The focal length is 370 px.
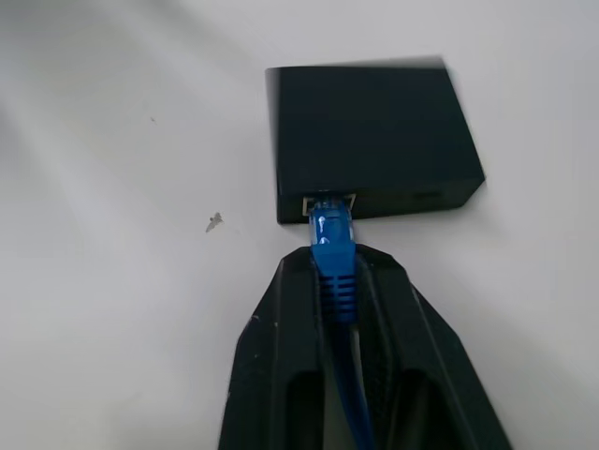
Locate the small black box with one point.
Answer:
(369, 137)

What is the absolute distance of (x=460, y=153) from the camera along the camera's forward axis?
102 mm

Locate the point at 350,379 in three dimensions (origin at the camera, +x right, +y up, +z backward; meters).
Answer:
(0.012, -0.034, -0.082)

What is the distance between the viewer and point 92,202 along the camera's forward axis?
11.7cm

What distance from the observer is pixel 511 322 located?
101 mm

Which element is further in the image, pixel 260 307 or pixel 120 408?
pixel 120 408

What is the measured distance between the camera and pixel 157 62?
5.67 inches

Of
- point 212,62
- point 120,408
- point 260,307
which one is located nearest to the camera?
point 260,307

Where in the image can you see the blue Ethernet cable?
(333, 247)

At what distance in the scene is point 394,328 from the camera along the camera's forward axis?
6.3 cm

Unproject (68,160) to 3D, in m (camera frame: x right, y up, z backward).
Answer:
(-0.077, 0.022, -0.124)

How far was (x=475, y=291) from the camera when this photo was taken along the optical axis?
10.3 cm

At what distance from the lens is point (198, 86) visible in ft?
0.452

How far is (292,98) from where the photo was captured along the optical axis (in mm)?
109

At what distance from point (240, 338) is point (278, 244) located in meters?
0.047

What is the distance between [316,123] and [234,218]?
0.038m

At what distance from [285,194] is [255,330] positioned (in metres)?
0.042

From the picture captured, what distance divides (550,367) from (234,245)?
93 mm

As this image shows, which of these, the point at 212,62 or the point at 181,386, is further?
the point at 212,62
